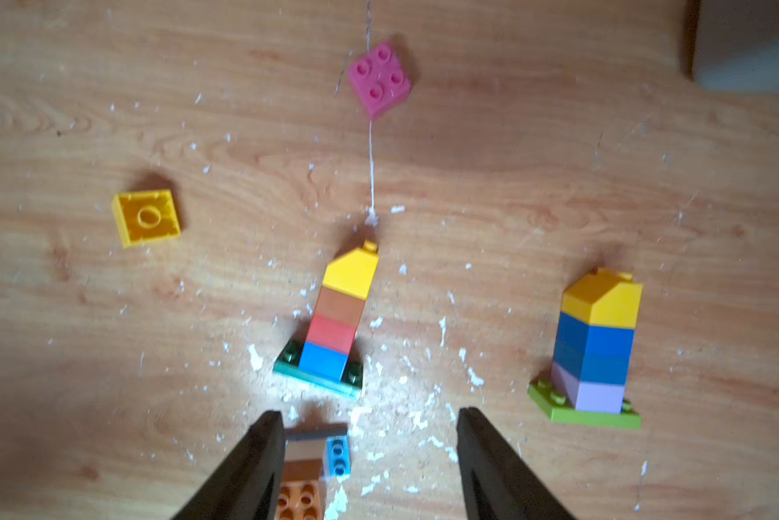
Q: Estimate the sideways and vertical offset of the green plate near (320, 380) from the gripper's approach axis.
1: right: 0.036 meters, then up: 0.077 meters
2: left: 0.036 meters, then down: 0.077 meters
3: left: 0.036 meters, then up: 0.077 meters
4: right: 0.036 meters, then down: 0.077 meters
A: 2: left: 0.036 meters, then down: 0.077 meters
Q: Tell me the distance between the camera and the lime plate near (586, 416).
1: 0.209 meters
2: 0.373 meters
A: 1: 0.209 meters
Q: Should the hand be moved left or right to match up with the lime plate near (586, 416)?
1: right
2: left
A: 1: right
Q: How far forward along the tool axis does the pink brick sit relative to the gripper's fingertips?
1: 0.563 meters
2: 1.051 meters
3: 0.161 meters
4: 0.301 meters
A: 3: 0.161 meters
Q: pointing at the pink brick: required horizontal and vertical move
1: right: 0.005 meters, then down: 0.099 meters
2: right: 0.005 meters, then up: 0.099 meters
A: 2: right: 0.005 meters, then up: 0.099 meters
